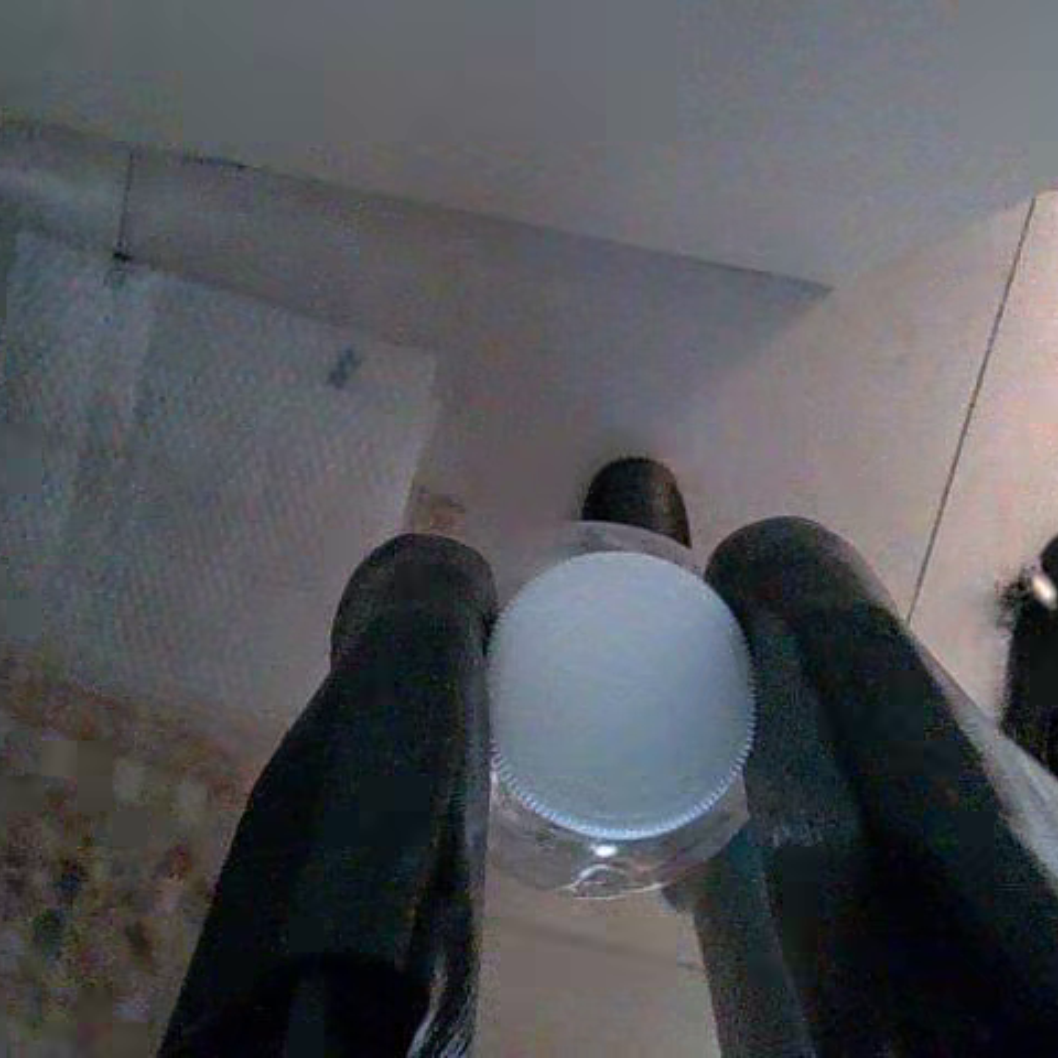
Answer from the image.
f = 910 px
The white ribbed cap — how wide is it in reality (cm)? 2.5cm
